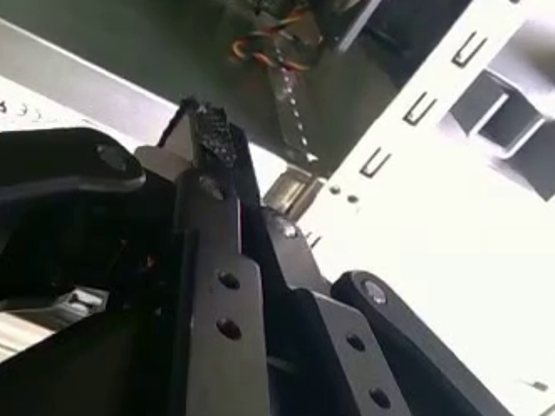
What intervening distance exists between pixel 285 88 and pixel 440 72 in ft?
0.319

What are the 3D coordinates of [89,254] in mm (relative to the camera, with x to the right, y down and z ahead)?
(-31, 8, 105)

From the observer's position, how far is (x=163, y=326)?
0.083m

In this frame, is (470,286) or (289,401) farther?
(470,286)

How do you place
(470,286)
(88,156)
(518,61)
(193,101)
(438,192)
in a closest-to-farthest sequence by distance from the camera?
(88,156), (193,101), (518,61), (438,192), (470,286)

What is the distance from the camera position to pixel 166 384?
0.231 ft

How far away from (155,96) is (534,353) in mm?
426

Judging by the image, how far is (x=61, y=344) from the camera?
3.02 inches

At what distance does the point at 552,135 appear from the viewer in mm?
412

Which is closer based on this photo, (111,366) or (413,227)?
(111,366)

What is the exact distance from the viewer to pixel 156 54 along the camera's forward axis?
0.241 metres

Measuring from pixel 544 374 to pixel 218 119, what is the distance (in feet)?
1.580

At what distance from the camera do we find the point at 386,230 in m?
0.452

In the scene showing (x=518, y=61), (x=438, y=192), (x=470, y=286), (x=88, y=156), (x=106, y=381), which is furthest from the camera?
(x=470, y=286)

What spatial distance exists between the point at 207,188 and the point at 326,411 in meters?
0.047

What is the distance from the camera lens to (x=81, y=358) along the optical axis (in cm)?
7.6

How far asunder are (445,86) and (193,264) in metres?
0.137

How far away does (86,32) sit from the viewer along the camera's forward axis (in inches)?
8.64

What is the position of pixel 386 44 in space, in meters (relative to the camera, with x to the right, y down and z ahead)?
(0.035, -0.053, 0.218)

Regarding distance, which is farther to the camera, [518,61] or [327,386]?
[518,61]

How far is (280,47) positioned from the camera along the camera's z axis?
1.002ft

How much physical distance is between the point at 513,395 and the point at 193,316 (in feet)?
1.771

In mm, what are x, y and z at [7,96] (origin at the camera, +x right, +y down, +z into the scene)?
(-88, -36, 206)
